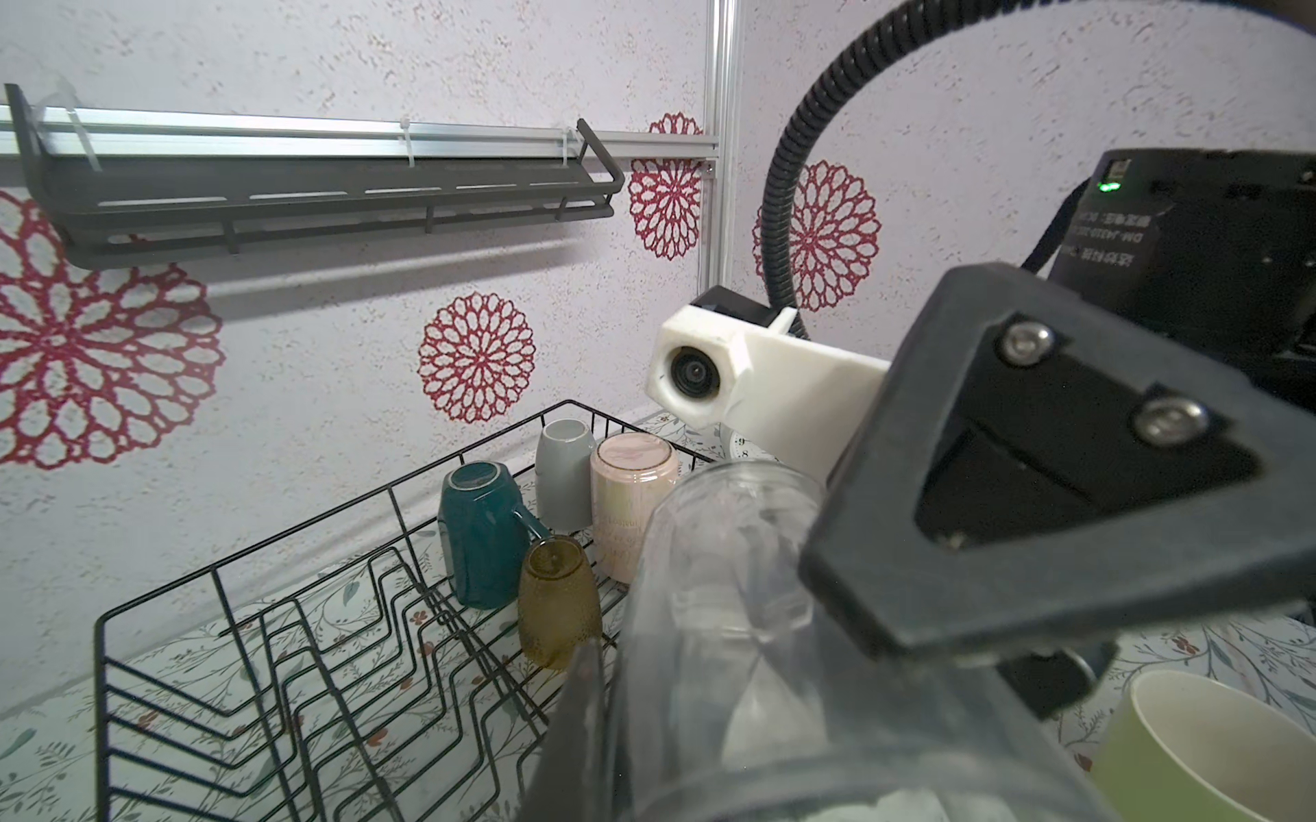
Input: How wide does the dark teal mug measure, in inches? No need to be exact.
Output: 3in.
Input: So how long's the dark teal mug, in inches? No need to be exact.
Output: 5in.
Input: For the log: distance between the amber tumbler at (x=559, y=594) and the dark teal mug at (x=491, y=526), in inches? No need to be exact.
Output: 3in.
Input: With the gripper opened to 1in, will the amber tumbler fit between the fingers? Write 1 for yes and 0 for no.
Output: 0
